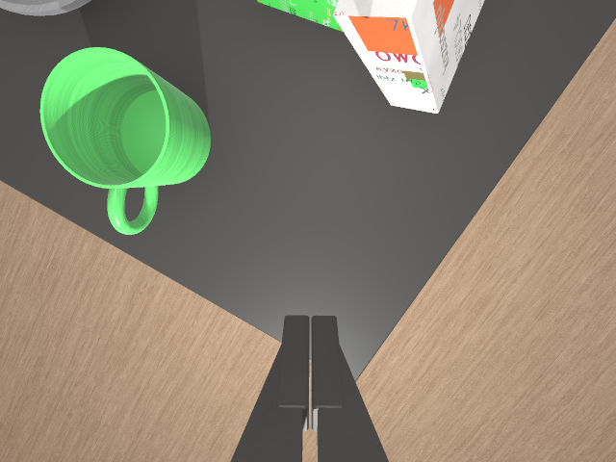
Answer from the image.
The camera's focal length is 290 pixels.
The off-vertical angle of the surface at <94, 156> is 2 degrees.
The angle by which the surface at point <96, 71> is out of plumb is 1 degree.
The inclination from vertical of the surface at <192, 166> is 2 degrees.
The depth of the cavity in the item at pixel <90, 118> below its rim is 67 mm.
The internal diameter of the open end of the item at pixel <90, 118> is 79 mm.
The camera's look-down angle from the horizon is 80 degrees.
